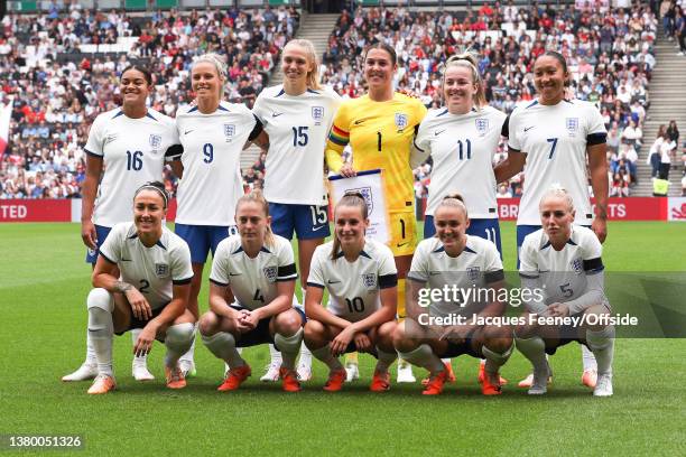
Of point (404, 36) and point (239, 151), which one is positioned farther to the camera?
point (404, 36)

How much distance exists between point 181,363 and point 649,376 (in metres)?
3.25

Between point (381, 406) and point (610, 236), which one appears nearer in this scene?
point (381, 406)

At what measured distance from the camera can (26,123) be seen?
37.4m

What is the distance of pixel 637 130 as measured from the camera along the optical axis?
1270 inches

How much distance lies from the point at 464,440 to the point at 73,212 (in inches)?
1127

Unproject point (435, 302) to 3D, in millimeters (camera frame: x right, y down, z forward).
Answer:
(578, 466, 7121)

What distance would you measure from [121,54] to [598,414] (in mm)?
36417

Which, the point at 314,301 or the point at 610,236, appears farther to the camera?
the point at 610,236

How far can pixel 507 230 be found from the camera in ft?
84.1

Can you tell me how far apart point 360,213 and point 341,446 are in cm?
185

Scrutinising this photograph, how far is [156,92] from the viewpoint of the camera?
37312mm

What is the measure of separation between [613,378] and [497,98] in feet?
87.6

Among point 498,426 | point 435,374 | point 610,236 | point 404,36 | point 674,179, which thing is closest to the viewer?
point 498,426

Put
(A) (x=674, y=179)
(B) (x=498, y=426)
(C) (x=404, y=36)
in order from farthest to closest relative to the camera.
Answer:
(C) (x=404, y=36) → (A) (x=674, y=179) → (B) (x=498, y=426)

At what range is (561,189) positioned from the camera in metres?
6.98

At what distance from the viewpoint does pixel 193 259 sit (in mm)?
8078

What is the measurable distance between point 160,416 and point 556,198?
106 inches

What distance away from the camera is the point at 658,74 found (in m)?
35.2

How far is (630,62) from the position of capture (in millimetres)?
34969

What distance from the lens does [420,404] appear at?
6.78m

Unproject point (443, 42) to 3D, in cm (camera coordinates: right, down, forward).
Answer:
(333, -620, 3781)

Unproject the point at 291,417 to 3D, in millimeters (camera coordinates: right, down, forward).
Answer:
(-286, 1058, 6379)
